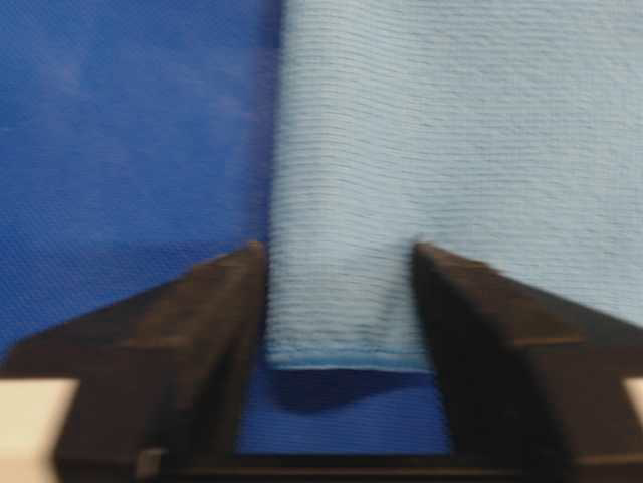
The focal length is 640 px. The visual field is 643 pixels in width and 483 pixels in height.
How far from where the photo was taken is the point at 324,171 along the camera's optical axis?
6.42 inches

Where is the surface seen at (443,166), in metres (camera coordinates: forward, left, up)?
(0.171, -0.036, 0.019)

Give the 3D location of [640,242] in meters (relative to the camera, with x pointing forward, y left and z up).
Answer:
(0.151, -0.079, -0.001)

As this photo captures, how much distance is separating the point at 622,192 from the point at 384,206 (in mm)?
58

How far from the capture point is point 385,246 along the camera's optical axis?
166 mm

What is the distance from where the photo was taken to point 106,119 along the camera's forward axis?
16.7cm

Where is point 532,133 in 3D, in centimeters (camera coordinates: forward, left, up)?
(15.7, -5.5, 2.6)

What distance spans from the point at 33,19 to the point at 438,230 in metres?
0.12

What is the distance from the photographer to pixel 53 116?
6.62 inches

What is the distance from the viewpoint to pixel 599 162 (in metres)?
0.15

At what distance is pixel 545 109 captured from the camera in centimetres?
15.8

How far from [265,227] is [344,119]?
0.03 meters

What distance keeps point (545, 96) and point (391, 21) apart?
4.3cm

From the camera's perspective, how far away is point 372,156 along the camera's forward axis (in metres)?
0.15

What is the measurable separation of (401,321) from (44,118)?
0.11 meters

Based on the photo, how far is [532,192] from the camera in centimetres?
15.4

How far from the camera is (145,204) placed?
0.16m

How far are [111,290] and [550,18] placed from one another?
13.0 cm
